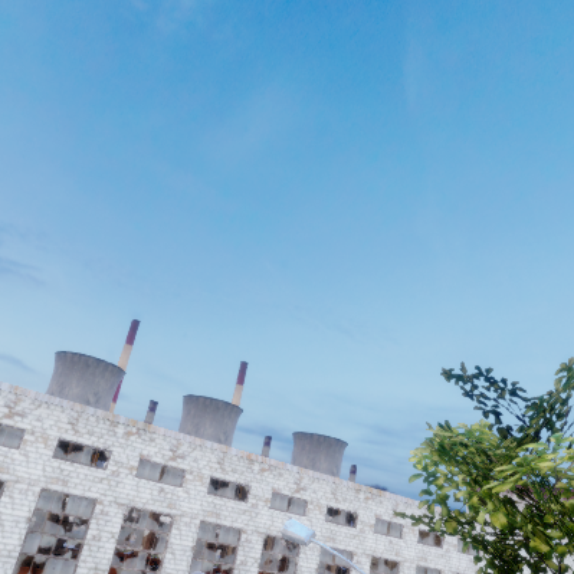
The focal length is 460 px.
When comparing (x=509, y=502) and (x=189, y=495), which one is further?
(x=189, y=495)

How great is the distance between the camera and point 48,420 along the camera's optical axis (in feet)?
71.6

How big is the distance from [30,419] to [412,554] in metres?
28.2

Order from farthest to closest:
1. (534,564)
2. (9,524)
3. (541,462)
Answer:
1. (9,524)
2. (534,564)
3. (541,462)

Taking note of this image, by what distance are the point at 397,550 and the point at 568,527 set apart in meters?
33.3

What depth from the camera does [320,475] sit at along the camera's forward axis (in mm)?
30027

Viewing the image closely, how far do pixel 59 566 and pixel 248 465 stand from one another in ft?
70.4

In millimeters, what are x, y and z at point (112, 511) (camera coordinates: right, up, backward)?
(-9255, -12079, -22177)

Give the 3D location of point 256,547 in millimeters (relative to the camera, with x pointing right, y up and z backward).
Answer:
(-1893, -16115, -26124)

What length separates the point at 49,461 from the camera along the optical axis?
21266mm

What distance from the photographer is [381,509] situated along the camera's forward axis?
32.4 meters

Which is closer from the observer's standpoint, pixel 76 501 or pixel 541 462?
pixel 541 462

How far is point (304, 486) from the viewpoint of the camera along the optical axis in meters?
29.3

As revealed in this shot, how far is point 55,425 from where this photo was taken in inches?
864

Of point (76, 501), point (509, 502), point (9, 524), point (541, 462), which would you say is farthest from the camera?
point (76, 501)

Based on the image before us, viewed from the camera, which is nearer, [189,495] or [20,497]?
[20,497]

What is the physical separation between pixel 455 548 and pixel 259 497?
18.6 m

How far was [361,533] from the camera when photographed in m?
30.8

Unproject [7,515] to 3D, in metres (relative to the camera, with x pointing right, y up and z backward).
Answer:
(-13.37, -11.08, -19.47)

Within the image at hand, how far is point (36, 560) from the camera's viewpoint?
28.9 m

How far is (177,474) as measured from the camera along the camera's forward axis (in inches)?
1667

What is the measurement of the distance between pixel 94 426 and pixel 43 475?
338 cm

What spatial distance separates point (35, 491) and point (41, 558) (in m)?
14.5
